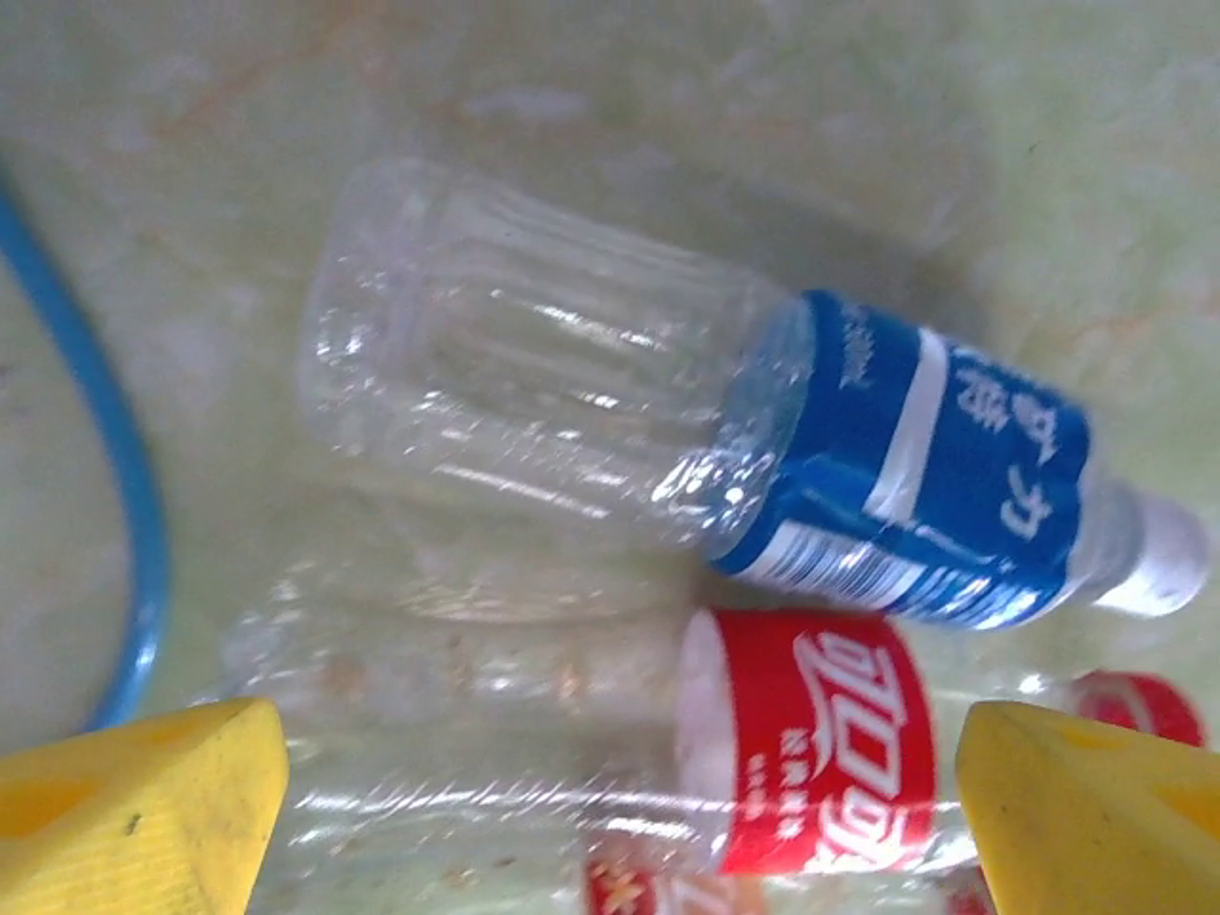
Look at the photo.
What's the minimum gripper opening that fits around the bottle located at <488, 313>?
About 62 mm
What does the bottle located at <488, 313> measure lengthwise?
About 225 mm
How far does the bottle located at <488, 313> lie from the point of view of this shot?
About 184 mm
